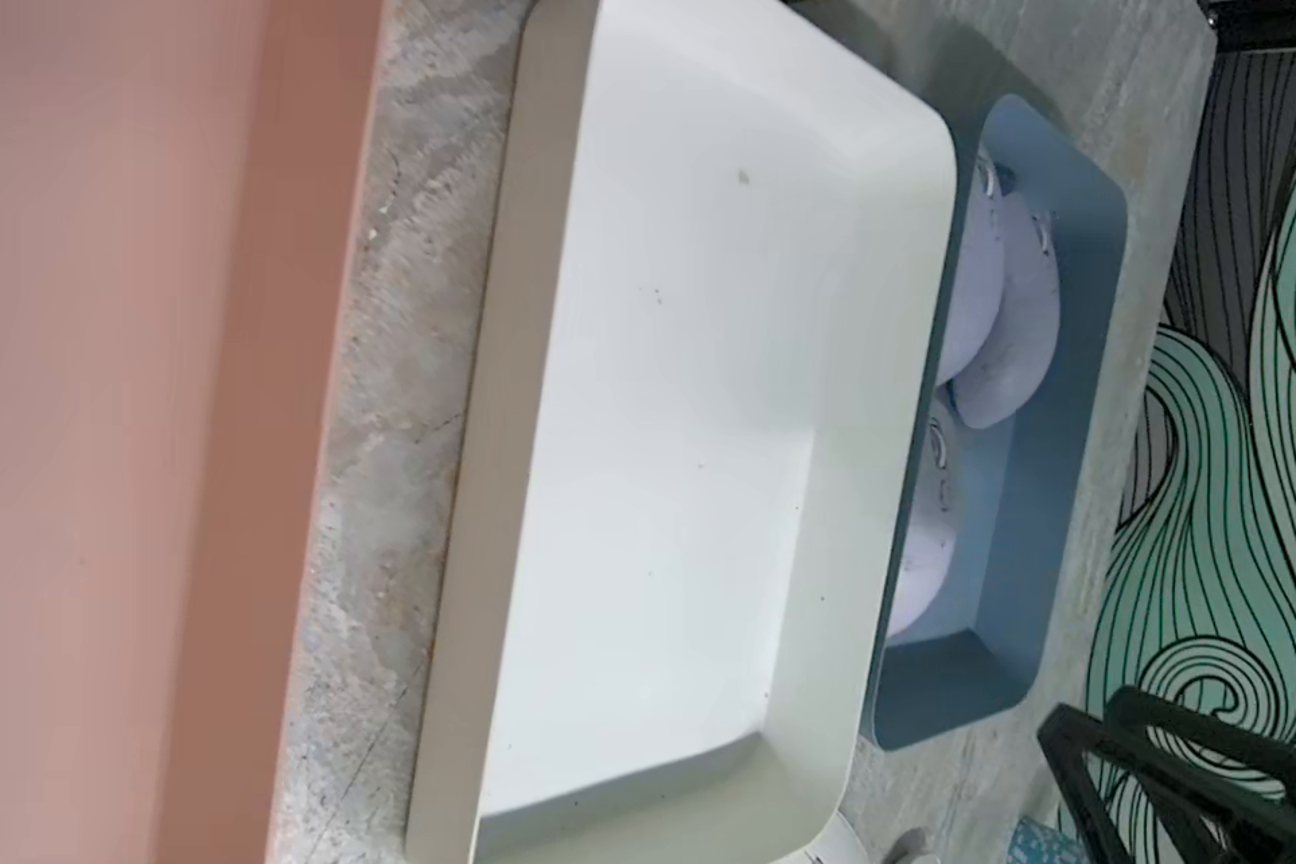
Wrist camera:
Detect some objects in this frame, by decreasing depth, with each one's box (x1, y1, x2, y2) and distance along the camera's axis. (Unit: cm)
blue tray: [863, 97, 1128, 750]; 51.4 cm
white computer mouse: [950, 190, 1060, 429]; 43.7 cm
white computer mouse: [935, 151, 1007, 384]; 39.1 cm
white computer mouse: [886, 394, 966, 638]; 39.0 cm

